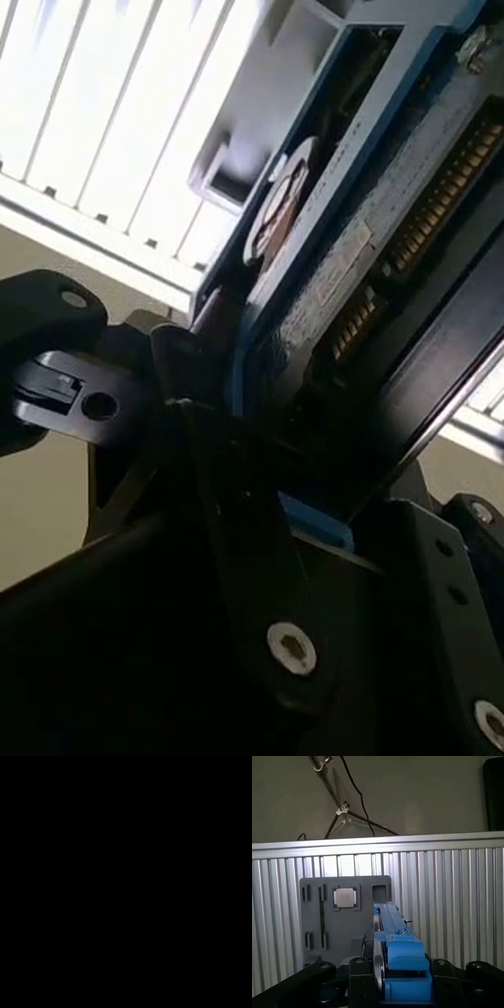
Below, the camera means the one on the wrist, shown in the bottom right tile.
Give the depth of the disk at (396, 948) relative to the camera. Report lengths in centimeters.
11.5 cm
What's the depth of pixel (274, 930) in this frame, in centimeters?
46.9 cm
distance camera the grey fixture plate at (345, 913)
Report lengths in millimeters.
465 mm
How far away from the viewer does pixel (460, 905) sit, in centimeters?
48.6 cm
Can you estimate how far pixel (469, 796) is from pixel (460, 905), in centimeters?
105.4 cm
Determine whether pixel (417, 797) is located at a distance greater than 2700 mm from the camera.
No
